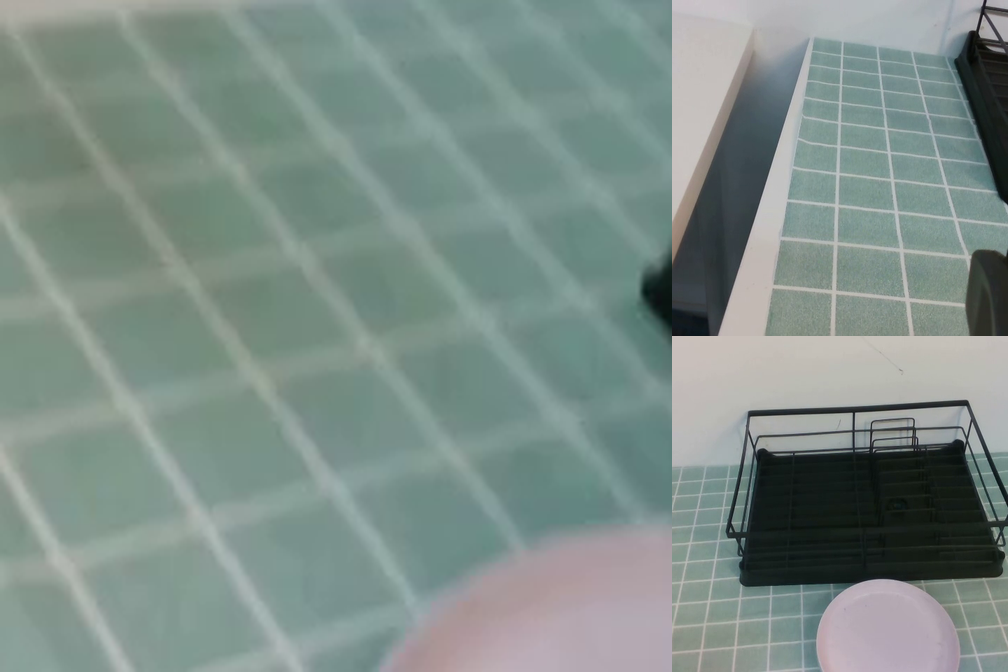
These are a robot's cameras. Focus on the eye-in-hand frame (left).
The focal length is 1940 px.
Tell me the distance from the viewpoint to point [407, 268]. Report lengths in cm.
Approximately 61.4 cm.

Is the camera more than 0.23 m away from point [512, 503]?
Yes.

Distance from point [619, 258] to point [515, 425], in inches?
They're about 3.6 in apart.

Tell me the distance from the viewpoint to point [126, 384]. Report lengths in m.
It's 0.559 m away.

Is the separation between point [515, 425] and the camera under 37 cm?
No.

